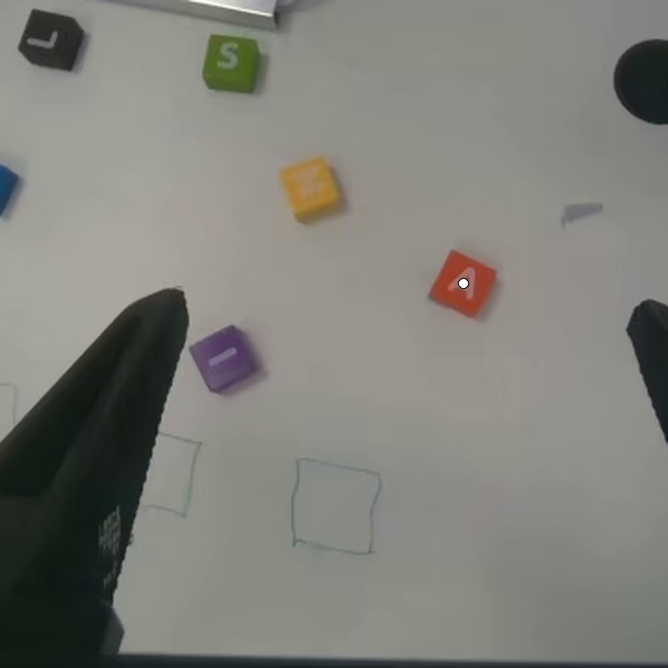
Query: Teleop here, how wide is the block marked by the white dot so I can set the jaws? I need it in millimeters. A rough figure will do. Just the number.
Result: 32
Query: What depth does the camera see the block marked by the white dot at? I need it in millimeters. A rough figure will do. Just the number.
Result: 355
